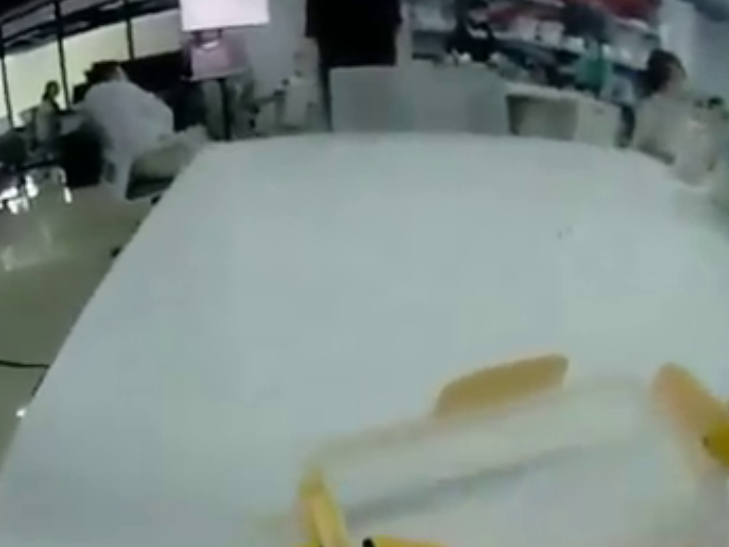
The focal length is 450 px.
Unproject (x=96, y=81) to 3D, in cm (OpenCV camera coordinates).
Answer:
(-128.9, -99.7, 179.3)

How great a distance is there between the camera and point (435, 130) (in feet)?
3.422

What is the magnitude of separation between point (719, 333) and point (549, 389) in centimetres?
22.8

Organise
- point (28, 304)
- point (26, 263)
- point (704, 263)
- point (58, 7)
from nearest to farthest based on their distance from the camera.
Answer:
point (704, 263) → point (28, 304) → point (26, 263) → point (58, 7)

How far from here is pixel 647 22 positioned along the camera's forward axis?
13.742 feet

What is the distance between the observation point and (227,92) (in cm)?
260.7

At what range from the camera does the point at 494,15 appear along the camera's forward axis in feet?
13.778

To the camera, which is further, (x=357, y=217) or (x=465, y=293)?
(x=357, y=217)

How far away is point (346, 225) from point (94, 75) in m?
2.086

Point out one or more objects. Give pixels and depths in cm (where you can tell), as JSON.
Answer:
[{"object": "yellow latch", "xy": [329, 533]}, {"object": "clear plastic food container", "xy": [541, 480]}, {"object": "white table", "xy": [350, 268], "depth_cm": 41.8}]

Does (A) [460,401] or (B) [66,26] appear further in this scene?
(B) [66,26]

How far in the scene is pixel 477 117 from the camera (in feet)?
3.448

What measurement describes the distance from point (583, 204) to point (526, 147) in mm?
394

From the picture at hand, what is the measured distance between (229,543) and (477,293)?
10.99 inches

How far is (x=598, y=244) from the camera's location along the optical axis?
48.1 centimetres

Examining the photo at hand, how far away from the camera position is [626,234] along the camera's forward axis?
516 mm

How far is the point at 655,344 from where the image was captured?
314mm

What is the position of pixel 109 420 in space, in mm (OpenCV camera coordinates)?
(-167, 92, 247)
